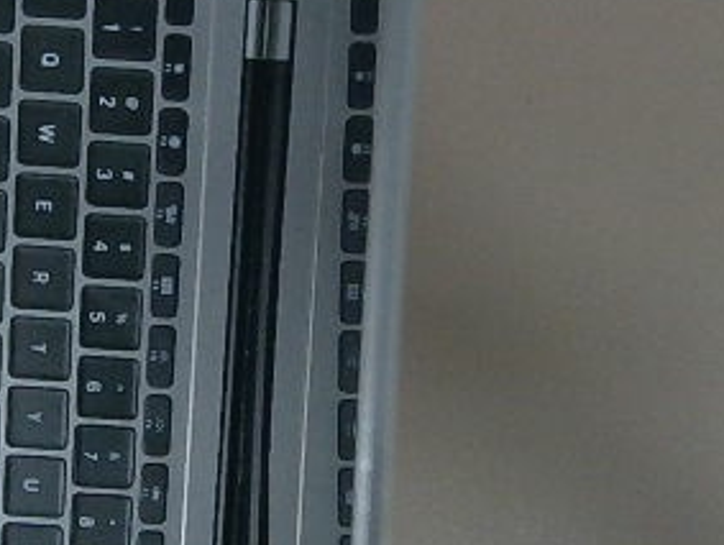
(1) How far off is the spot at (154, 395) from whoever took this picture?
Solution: I'd say 324 mm.
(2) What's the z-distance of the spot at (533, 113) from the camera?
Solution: Close to 334 mm.
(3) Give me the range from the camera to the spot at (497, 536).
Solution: Looks like 344 mm.
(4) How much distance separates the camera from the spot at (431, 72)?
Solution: Around 330 mm.
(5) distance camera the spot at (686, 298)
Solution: That's 344 mm.
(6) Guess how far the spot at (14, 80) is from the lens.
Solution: Approximately 312 mm.
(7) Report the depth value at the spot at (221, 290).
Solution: Its depth is about 325 mm.
